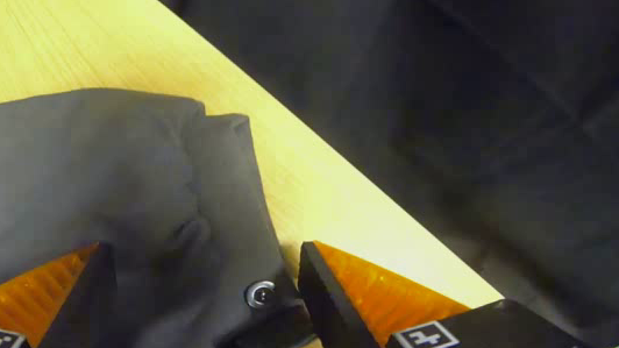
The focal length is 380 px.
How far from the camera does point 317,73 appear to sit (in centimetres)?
54.2

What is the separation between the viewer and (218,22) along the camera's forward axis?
1.608 feet

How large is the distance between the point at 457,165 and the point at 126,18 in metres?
0.516

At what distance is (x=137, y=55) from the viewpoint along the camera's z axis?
0.671ft

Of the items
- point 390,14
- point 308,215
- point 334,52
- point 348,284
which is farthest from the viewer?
point 334,52

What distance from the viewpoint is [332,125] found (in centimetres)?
60.0

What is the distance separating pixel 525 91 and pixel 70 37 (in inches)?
19.77

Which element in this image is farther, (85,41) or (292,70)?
(292,70)

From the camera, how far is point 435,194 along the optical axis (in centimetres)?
61.5

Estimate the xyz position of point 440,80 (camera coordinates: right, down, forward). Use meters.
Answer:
(0.186, -0.131, 0.484)

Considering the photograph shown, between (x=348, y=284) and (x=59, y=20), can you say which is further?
(x=59, y=20)

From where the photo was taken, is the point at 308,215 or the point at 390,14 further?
the point at 390,14

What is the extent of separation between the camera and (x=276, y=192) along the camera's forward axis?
0.643 feet

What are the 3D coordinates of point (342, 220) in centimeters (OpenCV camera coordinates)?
(1.8, 2.8, 19.9)

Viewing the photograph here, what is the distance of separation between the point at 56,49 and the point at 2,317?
202 millimetres

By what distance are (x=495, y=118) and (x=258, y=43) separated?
364 mm

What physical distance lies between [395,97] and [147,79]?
41.1 centimetres

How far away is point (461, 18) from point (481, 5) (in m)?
0.034

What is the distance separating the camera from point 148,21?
215 mm

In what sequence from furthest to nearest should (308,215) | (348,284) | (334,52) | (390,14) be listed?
(334,52) > (390,14) > (308,215) > (348,284)

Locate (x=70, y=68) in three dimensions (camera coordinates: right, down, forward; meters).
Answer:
(-0.147, -0.071, 0.190)

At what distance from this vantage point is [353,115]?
58.3 cm

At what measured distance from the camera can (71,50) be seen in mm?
193
